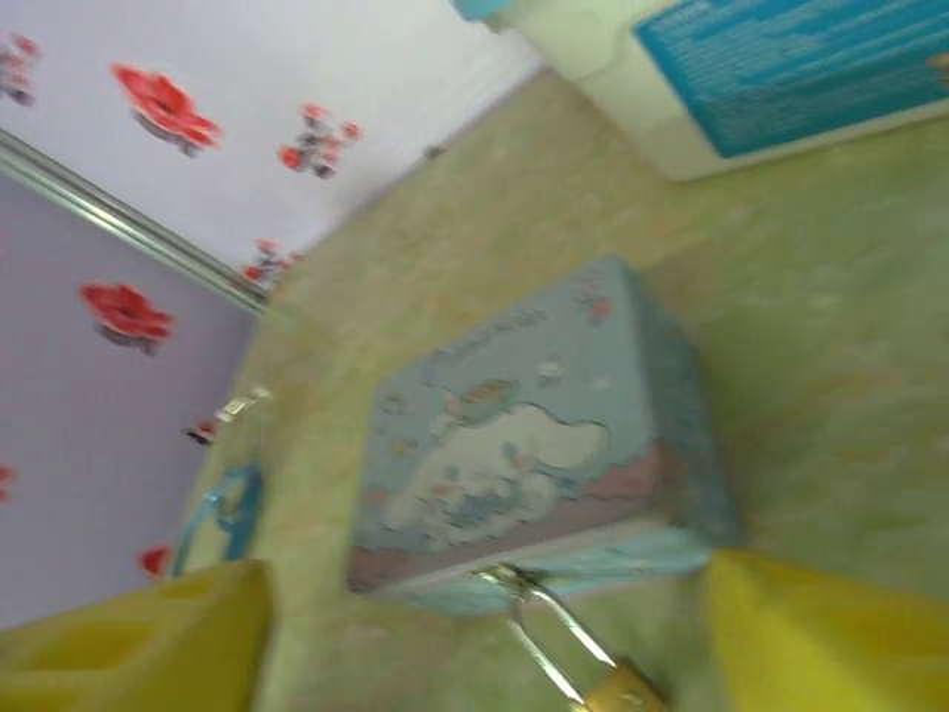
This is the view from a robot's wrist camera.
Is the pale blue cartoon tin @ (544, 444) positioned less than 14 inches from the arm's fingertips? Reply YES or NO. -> YES
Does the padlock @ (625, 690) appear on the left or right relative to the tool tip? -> right
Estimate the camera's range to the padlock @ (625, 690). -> 8.9 inches
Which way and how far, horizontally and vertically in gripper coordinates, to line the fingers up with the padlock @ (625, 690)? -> right by 2.2 inches and down by 5.6 inches
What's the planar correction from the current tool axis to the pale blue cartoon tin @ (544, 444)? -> right by 1.0 inches and down by 2.4 inches
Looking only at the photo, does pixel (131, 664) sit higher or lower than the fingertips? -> lower
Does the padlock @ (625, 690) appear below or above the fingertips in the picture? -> below
